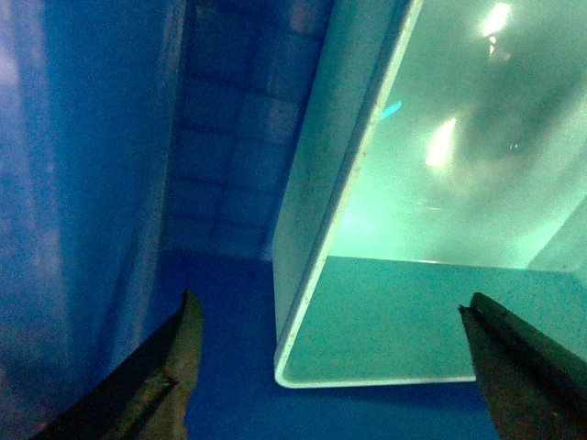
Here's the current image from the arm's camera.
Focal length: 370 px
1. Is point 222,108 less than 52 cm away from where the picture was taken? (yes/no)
yes
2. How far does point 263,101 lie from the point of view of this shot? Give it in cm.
The image puts point 263,101 at a depth of 21.4 cm.
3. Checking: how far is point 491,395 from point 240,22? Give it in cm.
Measured point to point, point 491,395 and point 240,22 are 20.4 cm apart.
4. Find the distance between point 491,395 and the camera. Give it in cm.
From where the picture was taken, point 491,395 is about 8.8 cm away.
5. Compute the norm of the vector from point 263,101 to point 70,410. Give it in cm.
Measured point to point, point 263,101 and point 70,410 are 18.3 cm apart.
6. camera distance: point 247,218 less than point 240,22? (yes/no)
no
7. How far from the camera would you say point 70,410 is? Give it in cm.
Point 70,410 appears at a camera distance of 6.6 cm.
